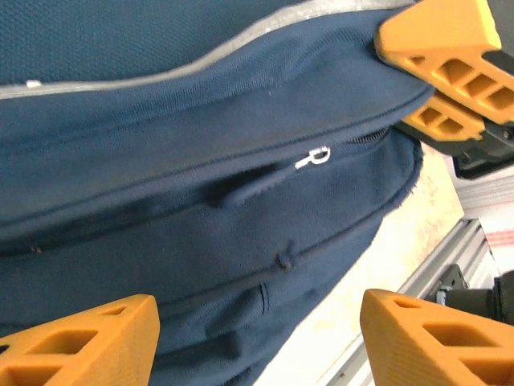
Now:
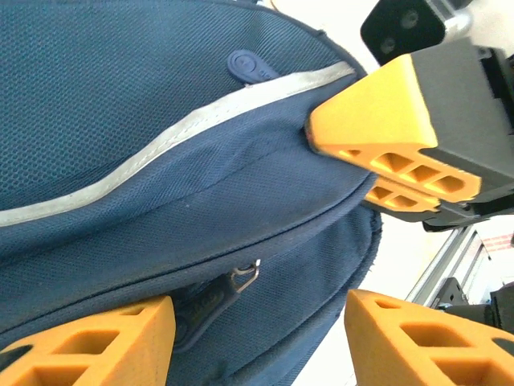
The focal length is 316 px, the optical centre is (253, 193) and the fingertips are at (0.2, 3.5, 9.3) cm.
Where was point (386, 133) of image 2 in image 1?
[454, 35]
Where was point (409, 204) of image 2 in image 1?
[455, 130]
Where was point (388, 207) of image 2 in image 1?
[432, 136]
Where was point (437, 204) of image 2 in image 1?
[482, 129]
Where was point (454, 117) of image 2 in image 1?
out of view
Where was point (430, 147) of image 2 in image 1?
[495, 49]
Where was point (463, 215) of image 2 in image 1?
[505, 142]
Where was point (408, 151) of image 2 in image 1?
[471, 56]
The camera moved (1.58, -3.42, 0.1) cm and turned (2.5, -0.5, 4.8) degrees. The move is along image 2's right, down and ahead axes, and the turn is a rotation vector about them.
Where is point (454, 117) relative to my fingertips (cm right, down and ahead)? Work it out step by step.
Match in image 1: out of view, so can't triangulate
Depth by eye: about 9.8 cm
Right of the camera = (x - centre x) * depth / focal length = (454 - 253) * 9.8 / 316 = 6.2 cm
Down from the camera = (y - centre y) * depth / focal length = (117 - 193) * 9.8 / 316 = -2.4 cm
Offset = (right, down, depth) - fingertips = (6.2, -2.4, 9.8) - (0.2, 3.5, 9.3) = (6.0, -5.9, 0.5) cm
If I closed now, would that point be between the fingertips? no
